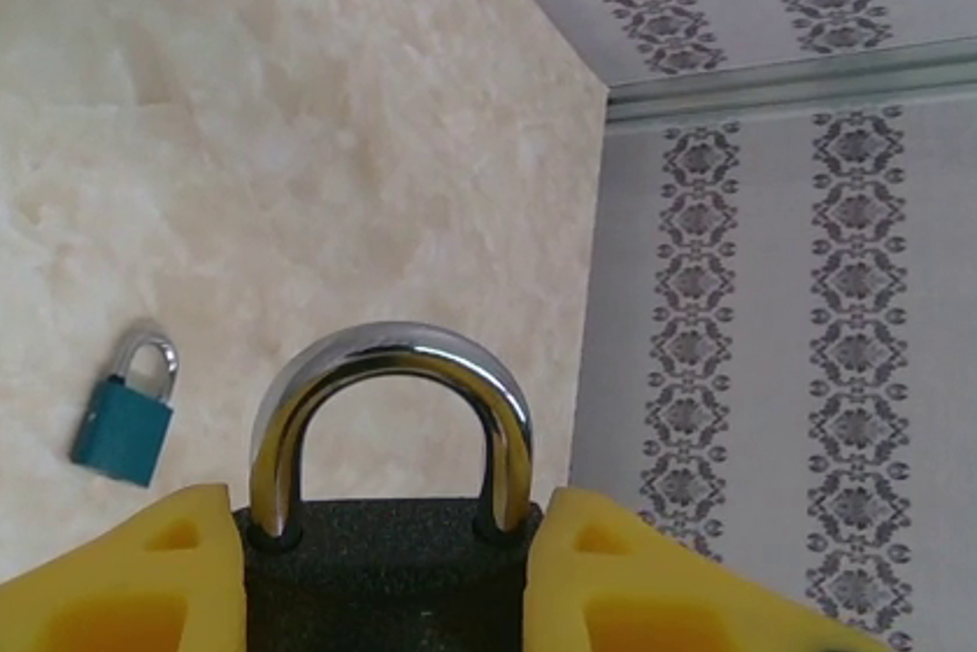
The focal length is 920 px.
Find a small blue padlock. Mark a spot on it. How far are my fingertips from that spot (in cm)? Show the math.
Where the fingertips would meet: at (383, 551), depth ≈ 9.4 cm
Small blue padlock: at (119, 441), depth ≈ 36.9 cm
Ahead = object depth - fingertip depth = 36.9 - 9.4 = 27.5 cm
Right of the fingertips ≈ -10.4 cm
Down from the fingertips ≈ 5.6 cm
Distance = sqrt(ahead^2 + right^2 + down^2) = sqrt(27.5^2 + (-10.4)^2 + 5.6^2) = 29.9 cm
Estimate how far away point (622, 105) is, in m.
0.890
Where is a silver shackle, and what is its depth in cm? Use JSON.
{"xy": [368, 350], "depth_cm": 8.1}
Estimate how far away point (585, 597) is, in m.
0.071
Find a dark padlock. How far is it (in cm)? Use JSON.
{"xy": [382, 604], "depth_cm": 8.5}
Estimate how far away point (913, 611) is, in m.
0.643
